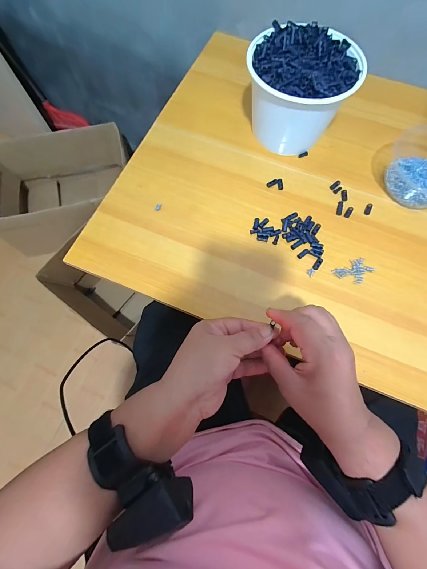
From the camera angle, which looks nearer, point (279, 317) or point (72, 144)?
point (279, 317)

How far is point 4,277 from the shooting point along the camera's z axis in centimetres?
95.5

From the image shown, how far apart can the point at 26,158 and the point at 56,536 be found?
43.42 inches

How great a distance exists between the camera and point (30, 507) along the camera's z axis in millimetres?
201

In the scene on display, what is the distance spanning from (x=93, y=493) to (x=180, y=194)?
39.7 centimetres

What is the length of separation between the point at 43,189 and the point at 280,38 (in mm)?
964

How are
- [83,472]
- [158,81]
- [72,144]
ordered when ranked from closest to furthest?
[83,472] → [158,81] → [72,144]

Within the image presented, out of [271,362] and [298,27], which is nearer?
[271,362]

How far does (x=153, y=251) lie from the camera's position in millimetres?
402

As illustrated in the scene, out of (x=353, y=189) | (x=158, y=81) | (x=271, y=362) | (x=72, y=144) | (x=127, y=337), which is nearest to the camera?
(x=271, y=362)

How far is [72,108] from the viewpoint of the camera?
956 millimetres

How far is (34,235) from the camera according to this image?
937 millimetres

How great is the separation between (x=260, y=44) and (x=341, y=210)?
274 millimetres

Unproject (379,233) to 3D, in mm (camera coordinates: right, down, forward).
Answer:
(258, -80, 415)

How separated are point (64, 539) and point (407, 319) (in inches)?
17.26

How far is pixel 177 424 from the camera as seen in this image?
0.226 m

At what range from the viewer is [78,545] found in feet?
0.676

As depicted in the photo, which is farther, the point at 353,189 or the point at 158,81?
the point at 158,81

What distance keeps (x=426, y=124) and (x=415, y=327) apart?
0.390 m

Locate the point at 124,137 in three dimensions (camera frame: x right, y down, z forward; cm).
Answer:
(-31.3, -52.0, 94.8)

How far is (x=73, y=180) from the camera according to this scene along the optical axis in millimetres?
1035

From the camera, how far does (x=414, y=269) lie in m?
0.401

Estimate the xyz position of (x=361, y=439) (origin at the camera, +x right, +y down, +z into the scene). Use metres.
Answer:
(0.122, 0.129, 0.222)
